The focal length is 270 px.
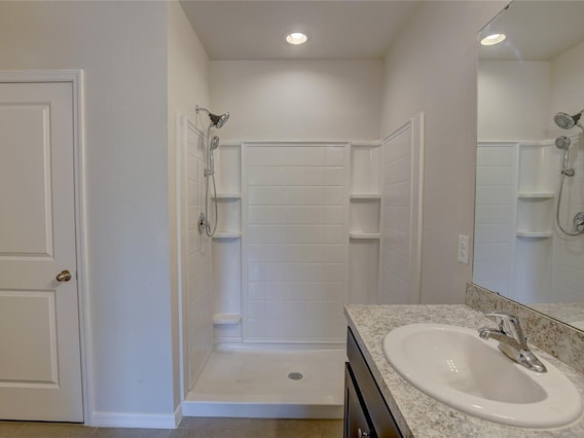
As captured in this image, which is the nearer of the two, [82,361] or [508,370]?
[508,370]

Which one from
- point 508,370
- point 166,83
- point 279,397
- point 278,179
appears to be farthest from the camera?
point 278,179

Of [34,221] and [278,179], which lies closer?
[34,221]

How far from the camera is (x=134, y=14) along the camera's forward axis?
153 centimetres

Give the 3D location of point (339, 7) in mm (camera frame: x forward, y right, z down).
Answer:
(1742, 304, -1351)

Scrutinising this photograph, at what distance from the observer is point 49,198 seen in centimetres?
158

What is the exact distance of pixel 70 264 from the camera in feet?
5.21

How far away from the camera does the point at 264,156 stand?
2.38 meters

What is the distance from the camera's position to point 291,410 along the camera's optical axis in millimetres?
1748

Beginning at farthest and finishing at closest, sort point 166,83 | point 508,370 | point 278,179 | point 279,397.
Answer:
point 278,179 > point 279,397 > point 166,83 > point 508,370

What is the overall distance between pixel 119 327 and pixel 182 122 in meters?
1.32

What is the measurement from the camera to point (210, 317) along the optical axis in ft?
7.72

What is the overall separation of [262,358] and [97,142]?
2029 mm

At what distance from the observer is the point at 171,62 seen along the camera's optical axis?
158cm

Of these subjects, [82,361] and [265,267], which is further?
[265,267]

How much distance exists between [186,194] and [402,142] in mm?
1531

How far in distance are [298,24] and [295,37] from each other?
0.16 metres

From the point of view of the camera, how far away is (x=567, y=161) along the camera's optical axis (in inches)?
32.4

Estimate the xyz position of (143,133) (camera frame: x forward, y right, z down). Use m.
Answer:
(1.55, -0.86, -0.50)

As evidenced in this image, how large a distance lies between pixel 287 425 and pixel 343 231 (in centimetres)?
146

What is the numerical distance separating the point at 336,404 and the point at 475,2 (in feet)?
7.47

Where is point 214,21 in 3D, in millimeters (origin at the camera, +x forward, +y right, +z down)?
(1861, -537, -1364)

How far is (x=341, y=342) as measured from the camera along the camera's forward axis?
8.12 feet
